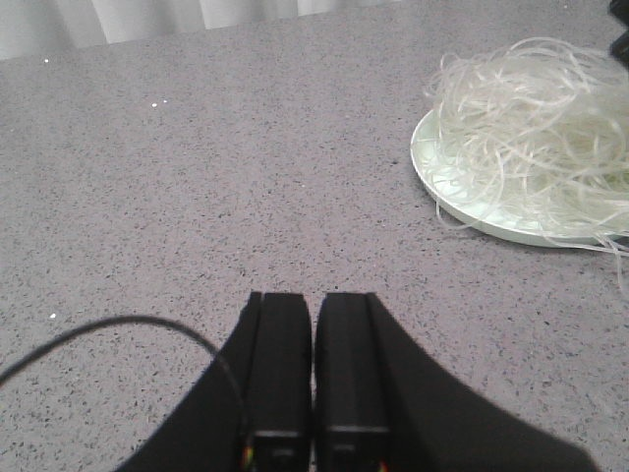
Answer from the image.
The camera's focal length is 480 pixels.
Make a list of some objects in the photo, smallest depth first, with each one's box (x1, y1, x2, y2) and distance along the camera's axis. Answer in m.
- translucent noodle pile: [428, 38, 629, 287], 0.312 m
- white plate: [411, 111, 599, 247], 0.328 m

